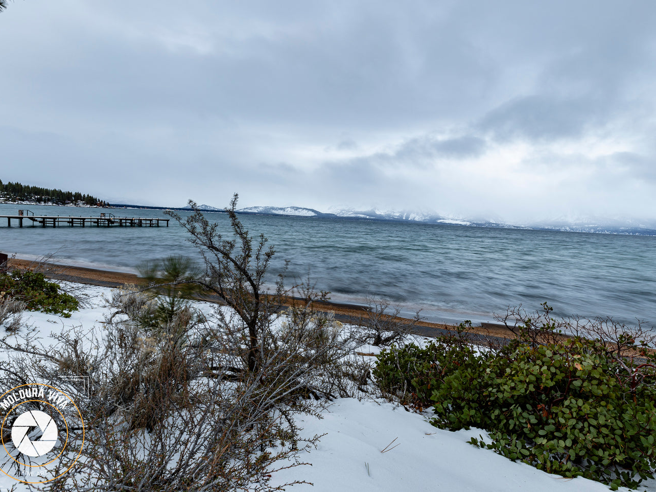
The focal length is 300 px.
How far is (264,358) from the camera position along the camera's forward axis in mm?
2815

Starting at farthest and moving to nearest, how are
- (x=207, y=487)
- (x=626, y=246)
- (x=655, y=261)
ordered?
(x=626, y=246) > (x=655, y=261) > (x=207, y=487)

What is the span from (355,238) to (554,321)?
4539 centimetres

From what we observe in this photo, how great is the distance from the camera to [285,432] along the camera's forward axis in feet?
7.36

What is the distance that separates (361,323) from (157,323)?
4278mm

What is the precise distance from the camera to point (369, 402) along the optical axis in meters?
3.12

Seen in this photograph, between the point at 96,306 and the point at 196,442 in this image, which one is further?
the point at 96,306

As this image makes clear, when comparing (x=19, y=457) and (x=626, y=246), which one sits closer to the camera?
(x=19, y=457)

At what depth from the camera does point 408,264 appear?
2261cm

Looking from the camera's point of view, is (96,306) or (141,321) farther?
(96,306)

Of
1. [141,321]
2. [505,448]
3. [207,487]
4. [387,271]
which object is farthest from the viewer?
[387,271]

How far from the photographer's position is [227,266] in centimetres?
332

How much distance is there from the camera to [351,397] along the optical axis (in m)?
3.27

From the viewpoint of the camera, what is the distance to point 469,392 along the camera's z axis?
2703mm

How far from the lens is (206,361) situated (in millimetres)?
2805

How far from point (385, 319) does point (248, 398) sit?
5.91m

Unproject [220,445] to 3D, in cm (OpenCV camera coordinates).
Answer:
(-60, 112, 172)

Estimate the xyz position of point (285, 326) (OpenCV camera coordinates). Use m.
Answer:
(-0.63, 1.21, 4.55)

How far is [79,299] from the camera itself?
726 centimetres

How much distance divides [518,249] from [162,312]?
4736 cm

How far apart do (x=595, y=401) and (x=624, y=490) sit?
1.76 feet

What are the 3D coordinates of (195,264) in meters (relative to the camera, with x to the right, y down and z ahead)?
(-3.79, 0.55, 8.91)

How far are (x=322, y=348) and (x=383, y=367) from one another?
46.7 inches
